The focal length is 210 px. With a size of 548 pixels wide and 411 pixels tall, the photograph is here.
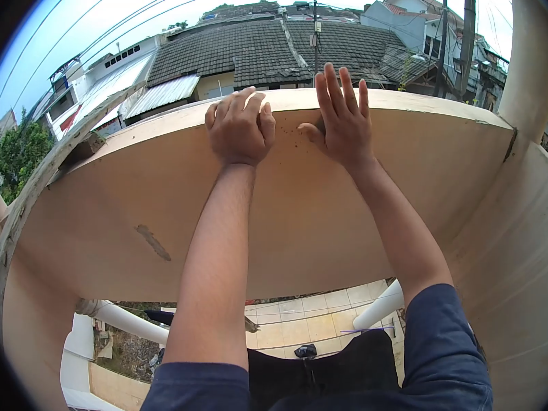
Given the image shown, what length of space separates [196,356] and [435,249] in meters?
0.345

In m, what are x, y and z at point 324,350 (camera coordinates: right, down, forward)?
(0.646, 1.995, 2.324)

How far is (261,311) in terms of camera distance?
3.350 m

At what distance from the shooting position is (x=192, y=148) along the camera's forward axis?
1.148 ft

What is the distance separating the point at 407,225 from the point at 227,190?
0.275m

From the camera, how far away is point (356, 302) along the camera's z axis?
10.201 feet

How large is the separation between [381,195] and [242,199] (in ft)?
0.718

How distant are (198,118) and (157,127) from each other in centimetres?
9.8

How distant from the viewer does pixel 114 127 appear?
6.465m

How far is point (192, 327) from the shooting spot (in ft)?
0.493

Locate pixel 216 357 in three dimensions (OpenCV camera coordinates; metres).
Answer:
(-0.054, 0.134, 0.146)

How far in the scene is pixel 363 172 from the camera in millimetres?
326

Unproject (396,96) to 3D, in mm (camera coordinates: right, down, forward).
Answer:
(277, -255, 376)

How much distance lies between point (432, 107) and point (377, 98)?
15.4 centimetres

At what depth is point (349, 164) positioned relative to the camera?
337 mm

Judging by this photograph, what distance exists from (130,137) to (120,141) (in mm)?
29

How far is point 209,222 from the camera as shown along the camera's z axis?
247 mm

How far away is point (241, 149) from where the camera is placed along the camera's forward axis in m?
0.321
